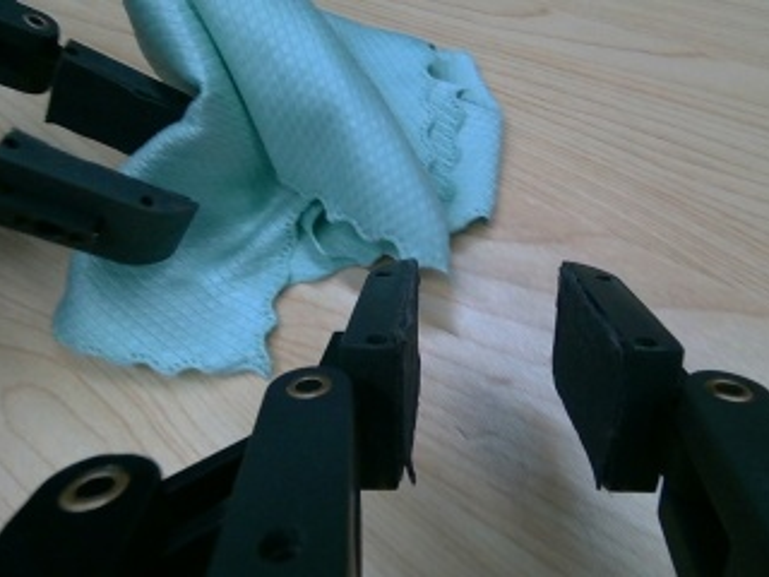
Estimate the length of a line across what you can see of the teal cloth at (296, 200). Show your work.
Actual size ≈ 8.3 cm
Edges: (129, 163), (448, 235)
Size in pixels = √((448 − 129)² + (235 − 163)²) = 327 px
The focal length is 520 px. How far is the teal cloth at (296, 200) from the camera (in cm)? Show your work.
Distance = focal length × actual size ÷ size in pixels = 520 × 8.3 ÷ 327 = 13.2 cm
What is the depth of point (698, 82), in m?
0.184
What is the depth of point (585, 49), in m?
0.199
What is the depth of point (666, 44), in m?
0.197
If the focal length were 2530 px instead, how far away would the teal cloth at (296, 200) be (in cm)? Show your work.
Distance = focal length × actual size ÷ size in pixels = 2530 × 8.3 ÷ 327 = 64.2 cm
